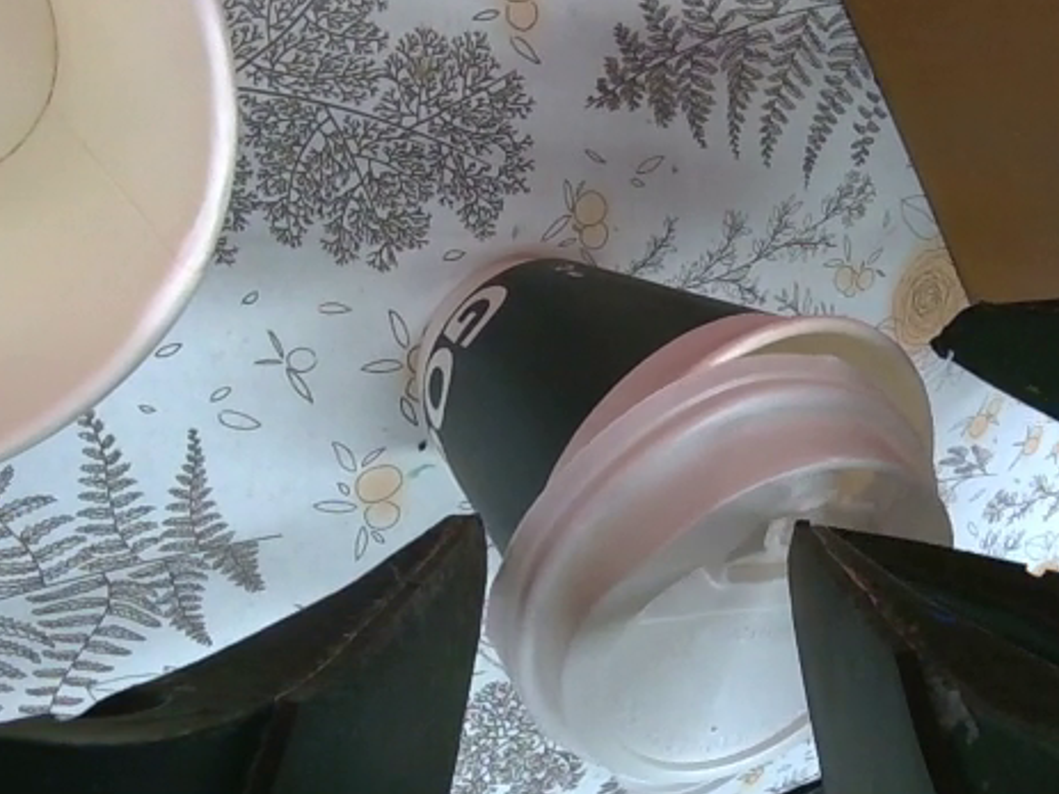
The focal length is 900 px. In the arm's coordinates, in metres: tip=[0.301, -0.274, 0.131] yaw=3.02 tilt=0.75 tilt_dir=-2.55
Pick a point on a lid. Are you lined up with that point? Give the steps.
Lid: at (710, 541)
Spot straight below the gripper: (541, 470)
Offset right in the picture: about 0.005 m
Offset up in the picture: about 0.005 m, after correcting for the viewing angle (in raw pixels, the point is below the landing spot)
Picture right, in the arm's axes = (cos(yaw), sin(yaw)) = (cos(3.02), sin(3.02)) = (-0.993, 0.121)
Picture up, in the arm's axes = (-sin(yaw), cos(yaw)) = (-0.121, -0.993)
Move = offset right * picture right + offset up * picture up = 0.005 * (-0.993, 0.121) + 0.005 * (-0.121, -0.993) = (-0.006, -0.004) m
New position = tip + move = (0.301, -0.274) + (-0.006, -0.004) = (0.295, -0.278) m
Distance to move = sqrt((-0.006)^2 + (-0.004)^2) = 0.007 m
Lined up (within 0.02 m)? 0.007 < 0.02, so yes
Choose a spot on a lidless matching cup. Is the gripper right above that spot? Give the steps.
Lidless matching cup: at (21, 129)
Spot straight below the gripper: (541, 470)
Offset right in the picture: about -0.069 m
Offset up in the picture: about 0.061 m
Picture right, in the arm's axes = (cos(yaw), sin(yaw)) = (cos(3.02), sin(3.02)) = (-0.993, 0.121)
Picture up, in the arm's axes = (-sin(yaw), cos(yaw)) = (-0.121, -0.993)
Move = offset right * picture right + offset up * picture up = -0.069 * (-0.993, 0.121) + 0.061 * (-0.121, -0.993) = (0.061, -0.069) m
New position = tip + move = (0.301, -0.274) + (0.061, -0.069) = (0.362, -0.343) m
Distance to move = sqrt(0.061^2 + (-0.069)^2) = 0.092 m
Lined up (within 0.02 m)? 0.092 >= 0.02, so no
